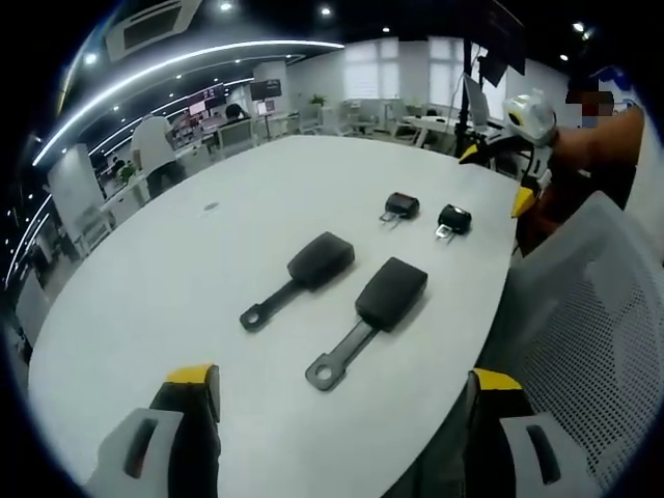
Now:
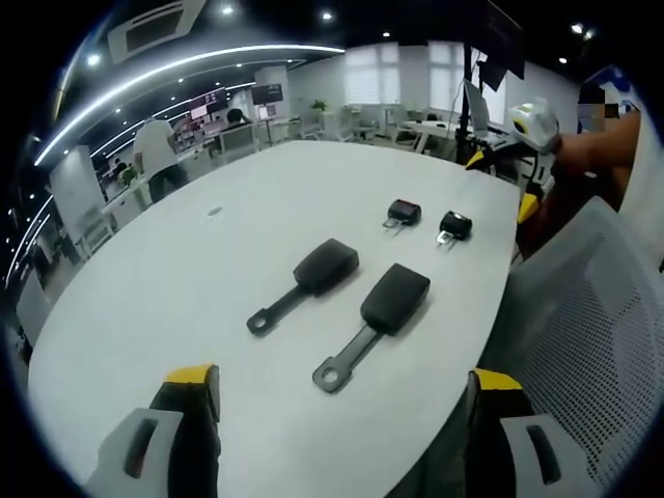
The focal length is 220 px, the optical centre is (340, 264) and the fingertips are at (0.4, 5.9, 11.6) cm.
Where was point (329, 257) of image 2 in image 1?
[324, 251]
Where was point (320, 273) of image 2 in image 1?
[314, 267]
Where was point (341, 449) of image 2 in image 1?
[336, 450]
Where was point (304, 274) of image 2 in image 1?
[298, 268]
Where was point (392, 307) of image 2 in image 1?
[388, 302]
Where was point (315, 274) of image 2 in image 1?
[310, 268]
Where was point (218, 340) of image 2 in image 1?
[214, 338]
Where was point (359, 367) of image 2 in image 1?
[353, 364]
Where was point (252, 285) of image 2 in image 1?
[248, 281]
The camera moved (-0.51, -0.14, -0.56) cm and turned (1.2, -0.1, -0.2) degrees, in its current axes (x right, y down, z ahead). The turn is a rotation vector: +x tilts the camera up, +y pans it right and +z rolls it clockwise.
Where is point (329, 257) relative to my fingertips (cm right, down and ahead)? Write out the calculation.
In image 1: (324, 251)
Lens distortion: small
Corrected for the turn = (324, 251) rotated by (-1.2, 0.1, 0.2) degrees = (324, 256)
Shift in x = 324 - 329 = -5 px, too small to triangulate
Depth ≈ 26.1 cm
Right of the camera = (x - centre x) · depth / focal length = (329 - 340) · 26.1 / 220 = -1.3 cm
Down from the camera = (y - centre y) · depth / focal length = (257 - 264) · 26.1 / 220 = -0.8 cm
Offset = (right, down, depth) - fingertips = (-1.3, -0.8, 26.1) - (0.4, 5.9, 11.6) = (-1.7, -6.7, 14.5) cm
Would closing now pinch that exact spot? no
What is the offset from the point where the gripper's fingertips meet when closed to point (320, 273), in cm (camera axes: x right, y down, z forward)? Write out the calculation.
In image 1: (314, 267)
Lens distortion: small
Corrected for the turn = (314, 267) rotated by (-1.2, 0.1, 0.2) degrees = (314, 272)
Shift in x = 314 - 320 = -6 px, too small to triangulate
Depth ≈ 25.0 cm
Right of the camera = (x - centre x) · depth / focal length = (320 - 340) · 25.0 / 220 = -2.3 cm
Down from the camera = (y - centre y) · depth / focal length = (273 - 264) · 25.0 / 220 = 1.0 cm
Offset = (right, down, depth) - fingertips = (-2.3, 1.0, 25.0) - (0.4, 5.9, 11.6) = (-2.7, -4.9, 13.4) cm
Would closing now pinch that exact spot? no
